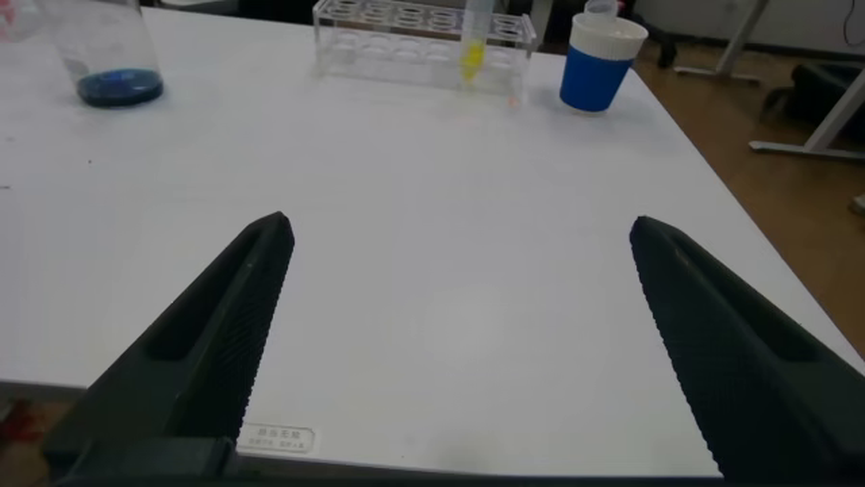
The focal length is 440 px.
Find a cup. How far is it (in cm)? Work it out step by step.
Pixel: (604, 39)
Edge pixels: (567, 58), (627, 69)
Span in the image = √((627 - 567)² + (69 - 58)²) = 61 px
True span ≈ 6.3 cm
Depth = focal length × true span / span in the image = 440 × 6.3 / 61 = 45.4 cm
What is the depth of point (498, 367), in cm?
25.0
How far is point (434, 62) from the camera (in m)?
0.509
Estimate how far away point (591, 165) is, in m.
0.420
